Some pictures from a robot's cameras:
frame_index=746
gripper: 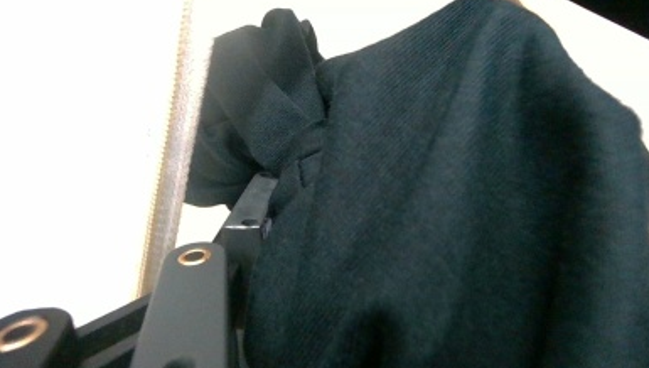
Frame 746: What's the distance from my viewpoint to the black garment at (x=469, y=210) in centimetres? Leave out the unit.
6.2
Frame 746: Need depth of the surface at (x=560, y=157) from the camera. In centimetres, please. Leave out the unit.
6.1
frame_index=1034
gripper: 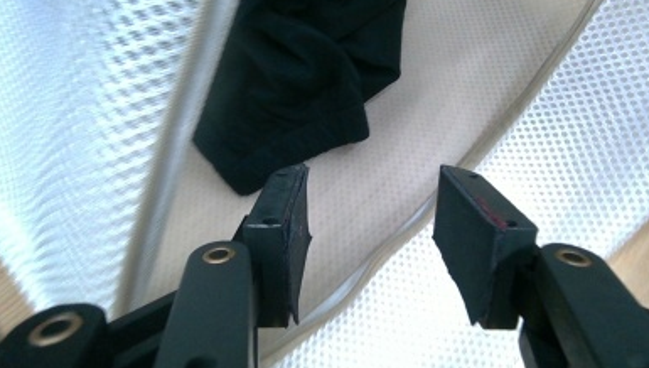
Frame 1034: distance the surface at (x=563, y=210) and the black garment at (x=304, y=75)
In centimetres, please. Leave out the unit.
15.6
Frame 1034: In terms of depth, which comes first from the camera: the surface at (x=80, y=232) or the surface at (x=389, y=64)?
surface at (x=80, y=232)
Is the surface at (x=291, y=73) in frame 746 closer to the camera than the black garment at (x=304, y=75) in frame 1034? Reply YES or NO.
YES
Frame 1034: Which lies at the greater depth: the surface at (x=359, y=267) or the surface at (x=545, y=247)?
surface at (x=359, y=267)
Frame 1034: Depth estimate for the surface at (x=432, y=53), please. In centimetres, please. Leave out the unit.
23.9
